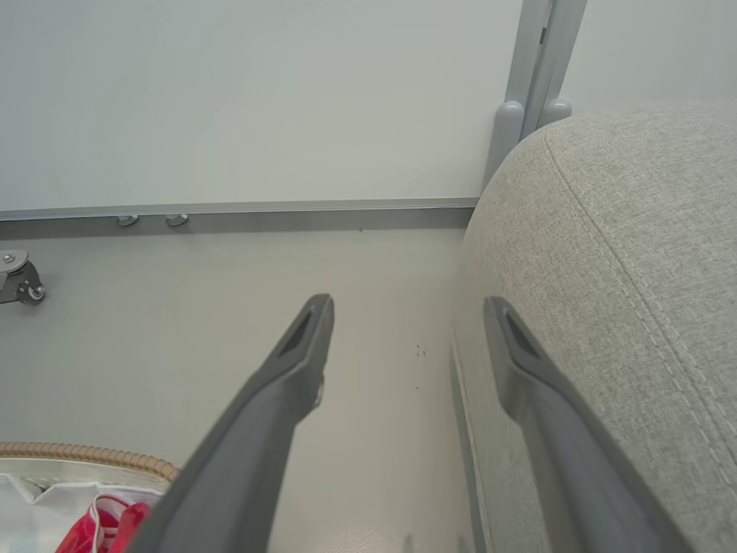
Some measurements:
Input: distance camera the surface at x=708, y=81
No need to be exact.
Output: 47cm
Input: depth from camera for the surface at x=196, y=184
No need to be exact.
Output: 61cm
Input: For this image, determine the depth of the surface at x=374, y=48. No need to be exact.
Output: 46cm
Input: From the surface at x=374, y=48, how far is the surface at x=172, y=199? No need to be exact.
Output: 40cm
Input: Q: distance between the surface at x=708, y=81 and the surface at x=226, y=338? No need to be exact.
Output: 75cm
